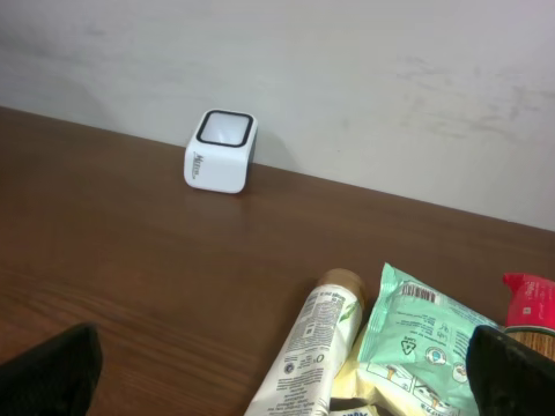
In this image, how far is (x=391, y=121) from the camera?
57.1cm

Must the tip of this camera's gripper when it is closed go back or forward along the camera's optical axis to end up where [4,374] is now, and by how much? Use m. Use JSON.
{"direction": "back", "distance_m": 0.028}

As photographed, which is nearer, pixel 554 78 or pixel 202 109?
pixel 554 78

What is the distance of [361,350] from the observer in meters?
0.257

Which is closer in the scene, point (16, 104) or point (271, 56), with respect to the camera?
point (271, 56)

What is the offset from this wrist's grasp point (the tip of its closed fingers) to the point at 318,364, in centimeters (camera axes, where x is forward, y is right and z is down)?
(15.7, 2.7, 7.1)

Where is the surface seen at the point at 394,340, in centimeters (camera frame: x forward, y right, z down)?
(24.6, 7.8, 8.7)

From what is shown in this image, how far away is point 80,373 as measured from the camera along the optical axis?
0.087 meters

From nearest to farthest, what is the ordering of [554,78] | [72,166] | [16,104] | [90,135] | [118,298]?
1. [118,298]
2. [554,78]
3. [72,166]
4. [90,135]
5. [16,104]

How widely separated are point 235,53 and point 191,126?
0.155 meters

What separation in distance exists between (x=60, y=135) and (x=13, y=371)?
720mm

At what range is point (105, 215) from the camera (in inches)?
18.30

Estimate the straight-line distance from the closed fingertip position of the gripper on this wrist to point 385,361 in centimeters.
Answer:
17.4

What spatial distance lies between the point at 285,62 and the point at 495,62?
295 millimetres

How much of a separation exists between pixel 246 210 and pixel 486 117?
0.366 metres

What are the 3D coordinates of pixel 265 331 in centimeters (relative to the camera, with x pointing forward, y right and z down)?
(33.1, -1.1, 10.8)

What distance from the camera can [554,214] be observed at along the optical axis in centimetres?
56.0

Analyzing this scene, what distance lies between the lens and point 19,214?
446 millimetres

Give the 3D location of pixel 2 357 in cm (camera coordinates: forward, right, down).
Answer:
(27.9, -20.4, 11.1)

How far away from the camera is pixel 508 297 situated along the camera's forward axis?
41.2cm

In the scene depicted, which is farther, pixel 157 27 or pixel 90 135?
pixel 90 135

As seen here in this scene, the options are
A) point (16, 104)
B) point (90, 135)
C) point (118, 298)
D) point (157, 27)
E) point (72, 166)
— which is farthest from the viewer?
point (16, 104)

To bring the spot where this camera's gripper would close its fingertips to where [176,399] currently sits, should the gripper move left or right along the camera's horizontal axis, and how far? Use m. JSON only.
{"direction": "left", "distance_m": 0.073}

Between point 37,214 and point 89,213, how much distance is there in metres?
0.057

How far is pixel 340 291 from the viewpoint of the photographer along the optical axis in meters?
0.311

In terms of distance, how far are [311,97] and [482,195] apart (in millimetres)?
309

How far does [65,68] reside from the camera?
0.702 meters
